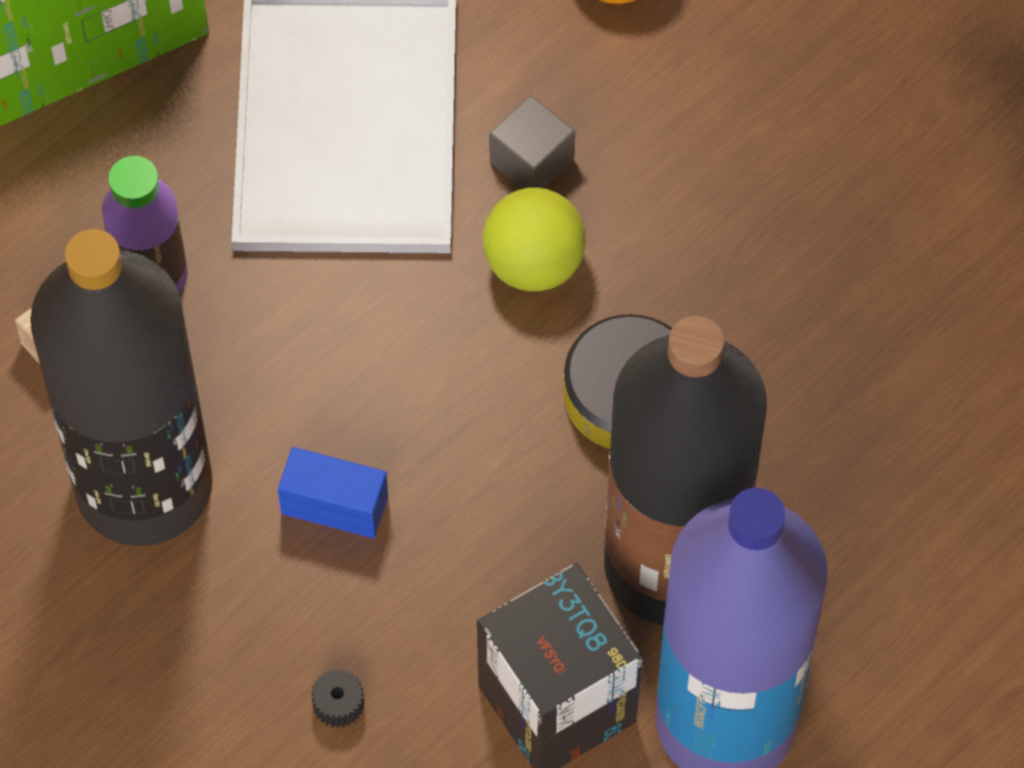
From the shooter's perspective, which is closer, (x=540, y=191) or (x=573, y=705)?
(x=573, y=705)

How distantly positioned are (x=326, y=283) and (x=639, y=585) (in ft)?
1.02

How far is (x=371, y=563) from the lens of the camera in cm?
227.2

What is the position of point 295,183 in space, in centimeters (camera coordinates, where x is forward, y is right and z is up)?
(238.7, -14.3, 13.2)

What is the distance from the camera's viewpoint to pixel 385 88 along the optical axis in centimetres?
241.8

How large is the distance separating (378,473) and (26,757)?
27.8 centimetres

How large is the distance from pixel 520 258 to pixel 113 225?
0.26 m

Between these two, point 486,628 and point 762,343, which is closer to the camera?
point 486,628

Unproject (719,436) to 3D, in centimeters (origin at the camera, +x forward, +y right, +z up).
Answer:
(203.3, 11.7, -2.9)

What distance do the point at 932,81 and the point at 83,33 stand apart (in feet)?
1.85

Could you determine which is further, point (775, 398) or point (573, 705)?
point (775, 398)

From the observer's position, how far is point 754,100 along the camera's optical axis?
2.42 m

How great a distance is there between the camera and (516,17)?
2.45m

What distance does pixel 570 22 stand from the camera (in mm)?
2444

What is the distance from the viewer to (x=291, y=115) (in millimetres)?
2409

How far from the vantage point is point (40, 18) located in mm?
2324

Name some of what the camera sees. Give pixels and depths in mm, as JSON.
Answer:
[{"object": "bottle", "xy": [676, 452], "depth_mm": 2037}]

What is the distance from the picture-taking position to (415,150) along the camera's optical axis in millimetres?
2397
